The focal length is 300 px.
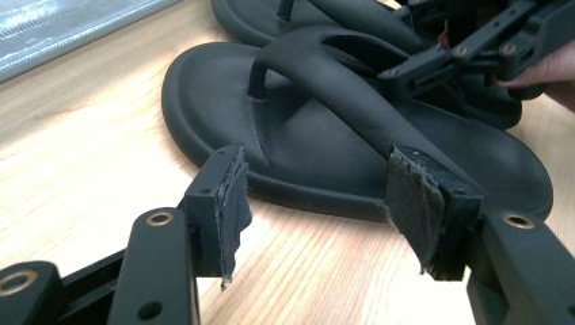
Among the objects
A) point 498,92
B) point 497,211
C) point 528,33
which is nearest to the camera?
point 497,211

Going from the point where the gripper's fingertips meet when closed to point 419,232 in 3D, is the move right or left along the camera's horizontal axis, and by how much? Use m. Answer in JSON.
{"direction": "right", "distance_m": 0.028}

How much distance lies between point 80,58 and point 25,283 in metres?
0.184

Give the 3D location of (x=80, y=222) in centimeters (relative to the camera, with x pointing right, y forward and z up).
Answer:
(-10.3, 14.5, -3.0)

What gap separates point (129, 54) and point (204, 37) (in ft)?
0.186

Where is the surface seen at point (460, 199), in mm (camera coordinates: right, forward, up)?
(42, 71, -9)

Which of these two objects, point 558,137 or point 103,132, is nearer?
point 103,132

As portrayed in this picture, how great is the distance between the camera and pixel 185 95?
0.175 meters

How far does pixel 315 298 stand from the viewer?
159mm

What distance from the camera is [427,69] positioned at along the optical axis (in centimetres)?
17.6

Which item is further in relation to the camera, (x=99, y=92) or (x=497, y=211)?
(x=99, y=92)

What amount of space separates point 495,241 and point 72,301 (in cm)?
9.1

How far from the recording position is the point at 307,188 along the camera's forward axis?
0.545 feet

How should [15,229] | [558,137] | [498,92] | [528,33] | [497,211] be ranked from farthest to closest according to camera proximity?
1. [558,137]
2. [498,92]
3. [528,33]
4. [15,229]
5. [497,211]

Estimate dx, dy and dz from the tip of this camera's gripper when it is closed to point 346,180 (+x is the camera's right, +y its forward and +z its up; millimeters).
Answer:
(24, 60, -9)

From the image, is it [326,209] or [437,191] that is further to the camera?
[326,209]

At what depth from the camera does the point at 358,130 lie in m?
0.156

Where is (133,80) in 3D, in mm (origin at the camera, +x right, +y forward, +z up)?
(-102, 193, 54)

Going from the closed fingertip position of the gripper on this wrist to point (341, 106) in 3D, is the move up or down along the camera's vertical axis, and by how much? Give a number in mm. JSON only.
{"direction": "up", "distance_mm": 32}

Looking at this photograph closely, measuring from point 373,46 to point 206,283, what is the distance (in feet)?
0.580

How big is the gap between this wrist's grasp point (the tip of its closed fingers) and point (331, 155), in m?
0.068

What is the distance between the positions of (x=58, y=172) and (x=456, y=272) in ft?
0.602

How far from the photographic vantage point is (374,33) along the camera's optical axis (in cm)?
20.4

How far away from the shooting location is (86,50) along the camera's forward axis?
0.194m

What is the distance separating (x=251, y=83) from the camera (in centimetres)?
18.3

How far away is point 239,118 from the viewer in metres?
0.177

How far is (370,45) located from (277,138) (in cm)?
9.1
